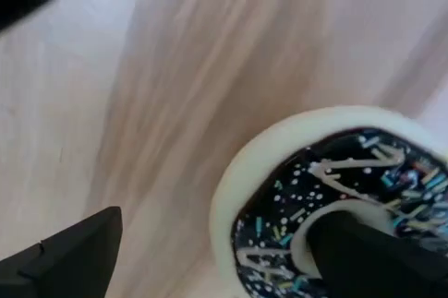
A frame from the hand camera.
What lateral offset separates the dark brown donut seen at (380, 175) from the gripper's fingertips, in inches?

The side-to-side move that centers the gripper on the dark brown donut seen at (380, 175) is 1.7 in right.

